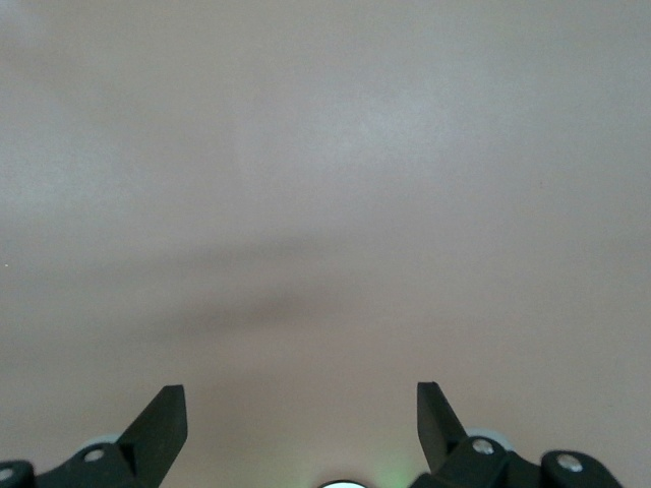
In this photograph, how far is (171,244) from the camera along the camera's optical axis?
2.091ft

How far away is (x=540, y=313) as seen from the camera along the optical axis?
0.651 m

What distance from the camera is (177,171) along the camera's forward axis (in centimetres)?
61.7

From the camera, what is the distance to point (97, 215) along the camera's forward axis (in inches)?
24.79

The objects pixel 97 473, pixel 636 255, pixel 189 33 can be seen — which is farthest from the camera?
pixel 636 255

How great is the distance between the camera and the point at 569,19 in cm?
57.4

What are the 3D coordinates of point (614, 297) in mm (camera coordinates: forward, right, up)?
(645, 475, -86)

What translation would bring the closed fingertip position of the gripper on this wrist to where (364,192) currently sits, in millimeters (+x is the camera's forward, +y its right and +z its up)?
(457, 68, 143)

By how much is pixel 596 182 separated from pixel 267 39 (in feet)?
1.821

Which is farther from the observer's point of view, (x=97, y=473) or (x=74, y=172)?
(x=74, y=172)

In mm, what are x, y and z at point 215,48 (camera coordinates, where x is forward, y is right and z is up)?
(586, -169, 296)

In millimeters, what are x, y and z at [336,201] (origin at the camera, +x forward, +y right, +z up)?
(623, 13, 69)

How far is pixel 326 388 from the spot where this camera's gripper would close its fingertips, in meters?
0.546

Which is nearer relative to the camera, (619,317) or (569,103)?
(569,103)

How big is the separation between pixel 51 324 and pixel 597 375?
0.935 m

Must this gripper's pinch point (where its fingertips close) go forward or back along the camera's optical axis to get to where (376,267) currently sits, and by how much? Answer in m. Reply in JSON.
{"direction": "forward", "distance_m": 0.476}

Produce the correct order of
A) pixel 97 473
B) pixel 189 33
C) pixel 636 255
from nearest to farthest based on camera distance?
1. pixel 97 473
2. pixel 189 33
3. pixel 636 255

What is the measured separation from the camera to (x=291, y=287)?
0.647m

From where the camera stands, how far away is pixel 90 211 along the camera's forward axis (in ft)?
2.064

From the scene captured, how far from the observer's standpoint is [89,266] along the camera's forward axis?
25.36 inches

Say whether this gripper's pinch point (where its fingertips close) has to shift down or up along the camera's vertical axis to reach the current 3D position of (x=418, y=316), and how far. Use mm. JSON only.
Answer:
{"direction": "down", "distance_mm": 58}

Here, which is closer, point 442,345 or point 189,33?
point 189,33

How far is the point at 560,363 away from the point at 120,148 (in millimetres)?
805

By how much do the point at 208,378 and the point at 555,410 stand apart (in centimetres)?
60.7

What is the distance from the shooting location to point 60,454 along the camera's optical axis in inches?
27.68

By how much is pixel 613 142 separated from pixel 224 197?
2.011 ft

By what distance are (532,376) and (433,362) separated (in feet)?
0.567
